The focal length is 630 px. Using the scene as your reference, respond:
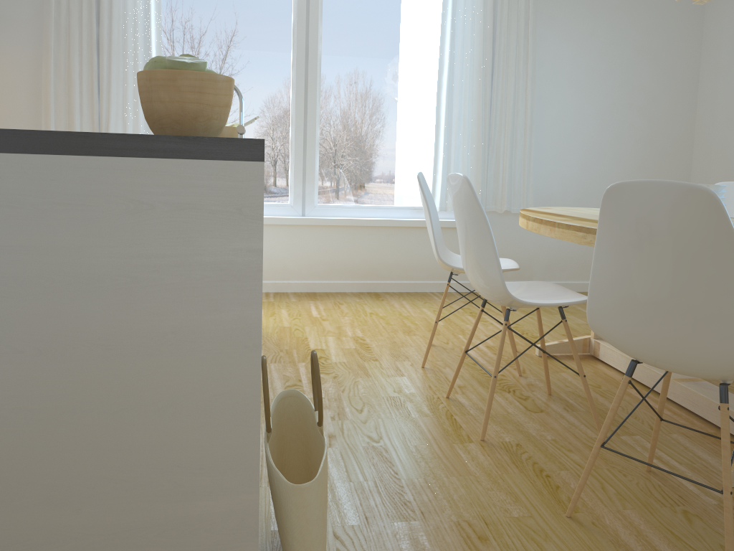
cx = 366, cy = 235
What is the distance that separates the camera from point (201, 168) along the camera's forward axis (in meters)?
1.10

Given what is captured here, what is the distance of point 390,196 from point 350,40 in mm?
1167

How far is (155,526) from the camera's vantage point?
3.77 feet

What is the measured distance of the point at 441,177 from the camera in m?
4.61

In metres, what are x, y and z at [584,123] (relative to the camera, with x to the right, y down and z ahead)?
(1.66, -0.86, 4.85)

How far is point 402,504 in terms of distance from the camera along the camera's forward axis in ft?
5.66

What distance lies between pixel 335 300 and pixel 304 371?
60.2 inches

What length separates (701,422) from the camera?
238cm

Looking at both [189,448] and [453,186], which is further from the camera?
[453,186]

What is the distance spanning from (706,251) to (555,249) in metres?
3.64

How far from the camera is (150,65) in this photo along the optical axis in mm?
1344

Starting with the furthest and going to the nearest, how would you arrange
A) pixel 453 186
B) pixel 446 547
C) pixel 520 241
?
1. pixel 520 241
2. pixel 453 186
3. pixel 446 547

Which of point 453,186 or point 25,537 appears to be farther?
point 453,186

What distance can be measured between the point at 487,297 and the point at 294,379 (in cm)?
95

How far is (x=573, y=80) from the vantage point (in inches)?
189

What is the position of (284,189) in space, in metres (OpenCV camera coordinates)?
(-0.60, -0.34, 4.61)

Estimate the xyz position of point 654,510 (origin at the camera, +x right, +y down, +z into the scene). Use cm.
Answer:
(79, 75, 174)

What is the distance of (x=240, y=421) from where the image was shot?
116 cm

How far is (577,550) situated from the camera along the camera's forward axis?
1540 millimetres

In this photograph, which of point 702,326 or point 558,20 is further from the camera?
point 558,20

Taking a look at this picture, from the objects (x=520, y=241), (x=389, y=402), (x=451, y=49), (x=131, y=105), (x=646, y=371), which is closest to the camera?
(x=389, y=402)

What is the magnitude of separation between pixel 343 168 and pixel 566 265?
1.90 metres

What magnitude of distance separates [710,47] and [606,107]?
91 cm
